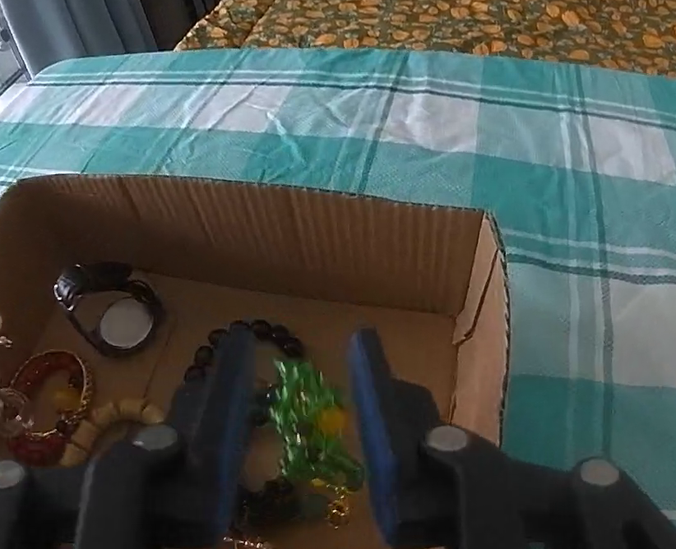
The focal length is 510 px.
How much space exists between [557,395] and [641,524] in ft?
0.704

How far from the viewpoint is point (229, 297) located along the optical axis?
316 millimetres

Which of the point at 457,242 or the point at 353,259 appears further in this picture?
the point at 353,259

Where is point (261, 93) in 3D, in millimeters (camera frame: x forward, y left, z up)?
(458, 73, 173)

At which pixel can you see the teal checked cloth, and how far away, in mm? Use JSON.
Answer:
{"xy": [637, 263], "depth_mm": 298}

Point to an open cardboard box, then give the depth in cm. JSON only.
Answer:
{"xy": [243, 223], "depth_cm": 26.3}

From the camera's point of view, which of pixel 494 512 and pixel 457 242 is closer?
pixel 494 512

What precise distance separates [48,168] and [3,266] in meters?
0.193

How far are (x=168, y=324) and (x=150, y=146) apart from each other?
19.8 centimetres

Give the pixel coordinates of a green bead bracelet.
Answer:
[308,419]

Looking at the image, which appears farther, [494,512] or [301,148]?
[301,148]

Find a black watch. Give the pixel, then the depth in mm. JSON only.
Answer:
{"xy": [112, 306], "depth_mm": 307}

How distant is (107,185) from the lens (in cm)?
26.0

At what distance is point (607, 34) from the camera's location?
3.224ft

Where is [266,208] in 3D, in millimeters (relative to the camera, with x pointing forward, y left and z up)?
(250, 36, 33)

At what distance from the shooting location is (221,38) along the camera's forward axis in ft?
3.547

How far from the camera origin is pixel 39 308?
31.0 centimetres

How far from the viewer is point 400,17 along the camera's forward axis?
109.8 centimetres

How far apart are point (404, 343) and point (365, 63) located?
307 mm

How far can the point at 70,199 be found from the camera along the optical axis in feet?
0.913

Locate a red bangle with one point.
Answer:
(54, 379)

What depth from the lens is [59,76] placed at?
1.806ft
